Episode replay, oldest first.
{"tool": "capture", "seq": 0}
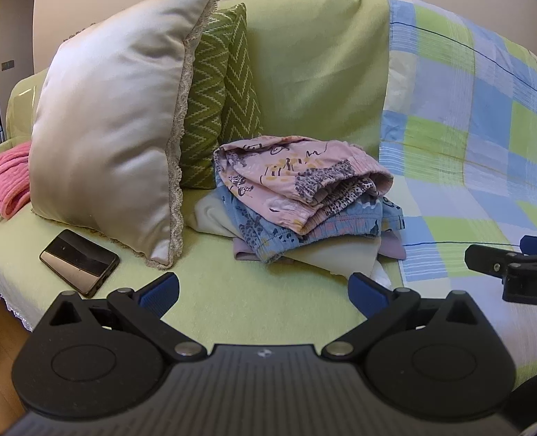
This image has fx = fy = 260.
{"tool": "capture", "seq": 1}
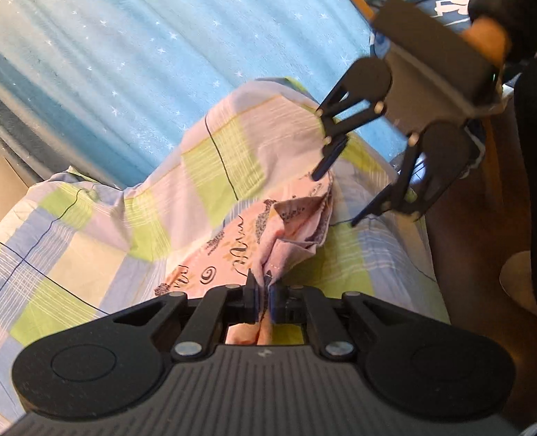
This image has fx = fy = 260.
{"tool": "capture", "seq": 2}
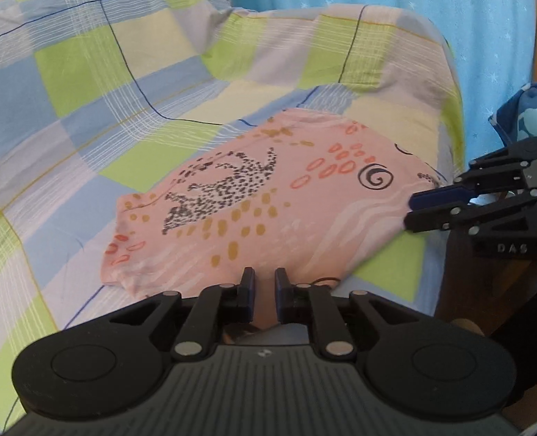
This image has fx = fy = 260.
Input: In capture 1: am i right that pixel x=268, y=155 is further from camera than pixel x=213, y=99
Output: no
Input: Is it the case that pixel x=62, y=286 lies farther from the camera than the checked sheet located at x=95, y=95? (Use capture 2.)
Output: no
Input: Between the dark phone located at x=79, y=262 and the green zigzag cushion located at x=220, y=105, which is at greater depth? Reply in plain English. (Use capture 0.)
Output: Of the dark phone located at x=79, y=262 and the green zigzag cushion located at x=220, y=105, the more distant from the viewpoint is the green zigzag cushion.
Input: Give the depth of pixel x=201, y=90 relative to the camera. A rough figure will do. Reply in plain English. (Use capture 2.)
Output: The z-distance from the camera to pixel x=201, y=90 is 53 centimeters.
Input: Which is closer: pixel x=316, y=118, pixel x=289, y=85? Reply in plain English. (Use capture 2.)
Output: Of pixel x=316, y=118 and pixel x=289, y=85, the camera is closer to pixel x=316, y=118.
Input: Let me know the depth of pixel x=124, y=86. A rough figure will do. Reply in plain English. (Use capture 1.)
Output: Along the camera's viewing axis, pixel x=124, y=86 is 61 centimeters out.
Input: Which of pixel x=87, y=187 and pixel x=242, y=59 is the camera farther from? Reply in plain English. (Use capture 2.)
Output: Given pixel x=87, y=187 and pixel x=242, y=59, the farther one from the lens is pixel x=242, y=59.
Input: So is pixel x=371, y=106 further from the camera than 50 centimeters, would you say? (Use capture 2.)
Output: no
